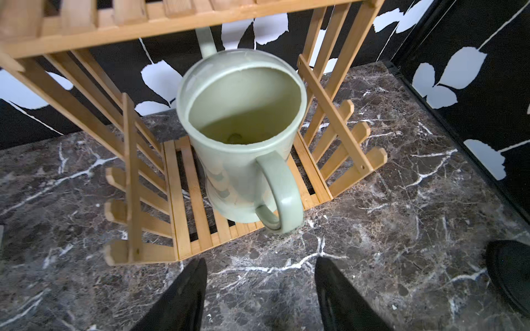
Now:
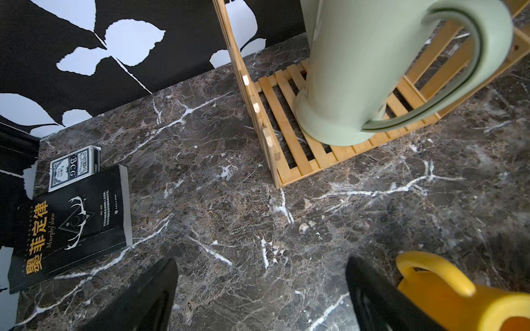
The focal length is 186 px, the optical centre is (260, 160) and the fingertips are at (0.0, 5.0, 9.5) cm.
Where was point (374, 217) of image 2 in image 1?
[266, 296]
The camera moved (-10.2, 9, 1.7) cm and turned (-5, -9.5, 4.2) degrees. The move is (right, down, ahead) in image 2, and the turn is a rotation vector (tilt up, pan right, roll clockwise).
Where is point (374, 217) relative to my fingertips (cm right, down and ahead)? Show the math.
Same point in image 1: (266, 296)
Lens distortion: small
Without the rotation = (266, 296) rotated by (5, 9.5, -4.2) degrees = (305, 273)
Parallax in x = 305 - 374 = -69 px
Pixels from centre = 305 - 260 = 45 px
Depth = (focal length · move right - pixels from centre · move ahead) / parallax = (186 · (-10.2) - 45 · 1.7) / (-69) = (-1897.2 - 76.5) / (-69) = -1973.7 / (-69) = 28.6 cm
Right of the camera ≈ 17.6 cm
Down from the camera ≈ 8.3 cm
From the fingertips = (right, down, depth) - fingertips = (17.6, 8.3, 28.6) - (0.0, 5.0, 9.5) = (17.6, 3.3, 19.1) cm
Between the fingers? no
